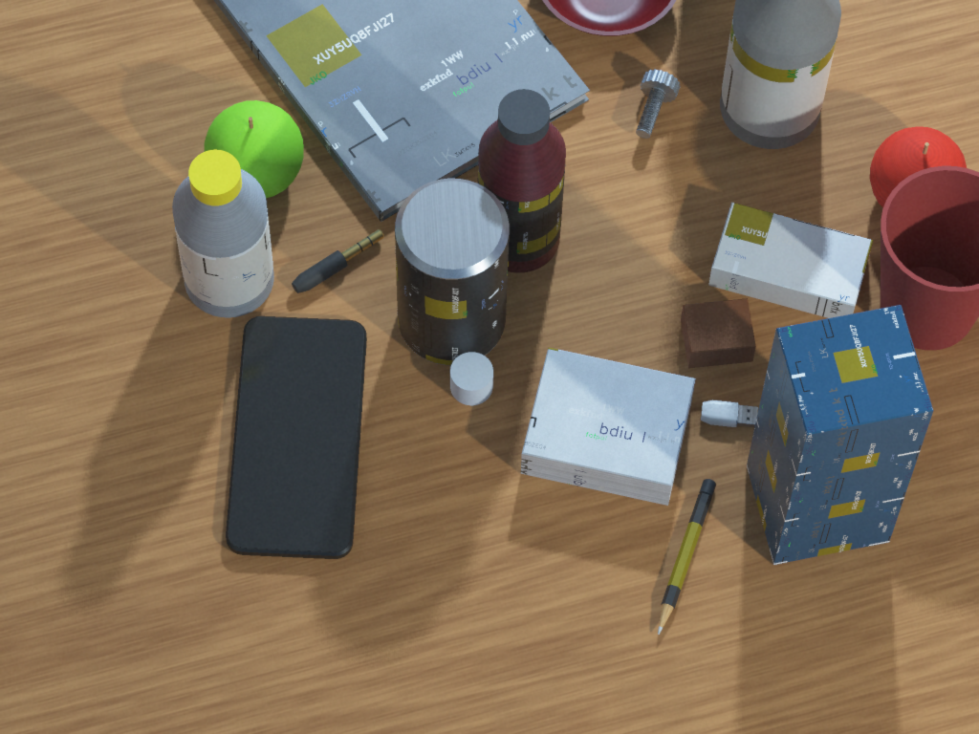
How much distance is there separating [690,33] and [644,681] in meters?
0.44

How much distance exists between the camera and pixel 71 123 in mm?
1944

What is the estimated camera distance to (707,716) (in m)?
1.78

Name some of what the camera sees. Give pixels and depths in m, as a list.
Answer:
- box (607,426): 1.824 m
- plug (333,264): 1.891 m

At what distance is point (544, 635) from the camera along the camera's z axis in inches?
70.82

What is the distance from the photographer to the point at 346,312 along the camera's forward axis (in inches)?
74.37

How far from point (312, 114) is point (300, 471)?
243 millimetres

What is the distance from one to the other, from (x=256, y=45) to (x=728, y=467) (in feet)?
1.34

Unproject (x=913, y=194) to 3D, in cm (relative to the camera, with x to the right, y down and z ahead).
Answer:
(25.2, -10.2, 183.2)

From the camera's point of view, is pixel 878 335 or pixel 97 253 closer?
pixel 878 335

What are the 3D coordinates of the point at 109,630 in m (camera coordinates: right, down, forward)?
(-0.221, 0.153, 1.797)

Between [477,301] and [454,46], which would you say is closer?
[477,301]

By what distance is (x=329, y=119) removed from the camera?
76.14 inches

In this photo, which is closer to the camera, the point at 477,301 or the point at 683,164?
the point at 477,301

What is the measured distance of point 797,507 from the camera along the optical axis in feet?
5.73

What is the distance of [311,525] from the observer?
1818 millimetres

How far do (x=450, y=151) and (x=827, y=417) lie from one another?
37.4 centimetres

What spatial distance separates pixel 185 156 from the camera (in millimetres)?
1935
